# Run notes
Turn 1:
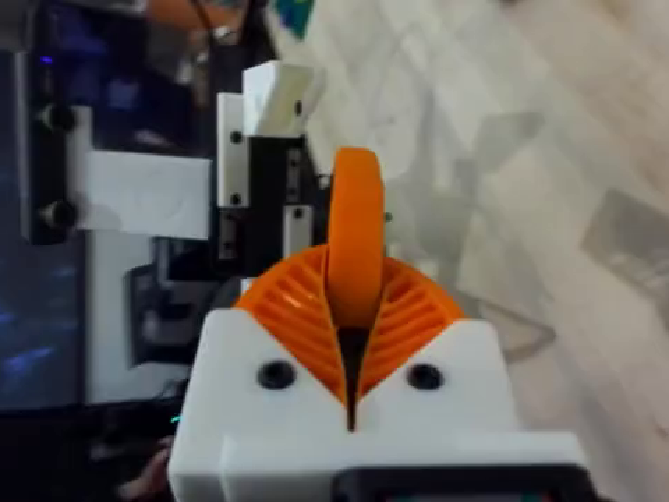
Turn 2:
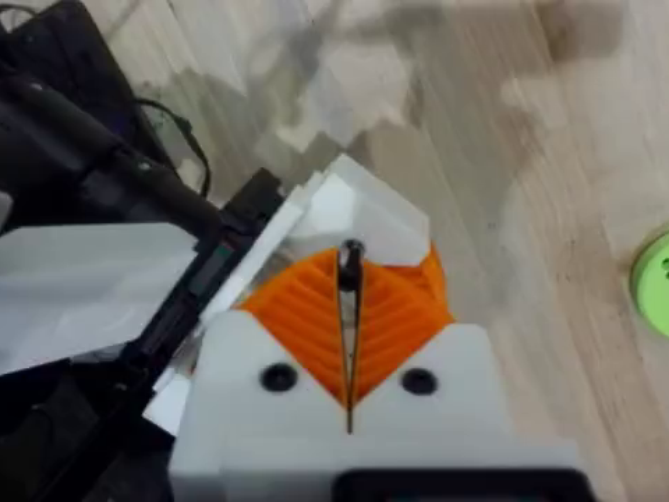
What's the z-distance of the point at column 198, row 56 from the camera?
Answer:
Approx. 37.5cm.
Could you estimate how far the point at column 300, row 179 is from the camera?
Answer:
Approx. 39.8cm.
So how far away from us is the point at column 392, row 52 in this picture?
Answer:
Approx. 35.2cm.
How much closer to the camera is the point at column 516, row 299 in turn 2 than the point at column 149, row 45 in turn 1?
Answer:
151.6cm.
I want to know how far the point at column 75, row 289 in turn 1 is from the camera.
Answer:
Approx. 247.7cm.
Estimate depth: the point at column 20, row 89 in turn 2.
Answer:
Approx. 21.1cm.
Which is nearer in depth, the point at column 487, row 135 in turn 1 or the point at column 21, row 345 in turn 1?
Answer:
The point at column 487, row 135 in turn 1.
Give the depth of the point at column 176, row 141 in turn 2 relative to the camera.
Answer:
Approx. 40.4cm.
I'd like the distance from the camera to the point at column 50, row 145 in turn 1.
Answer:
Approx. 32.5cm.
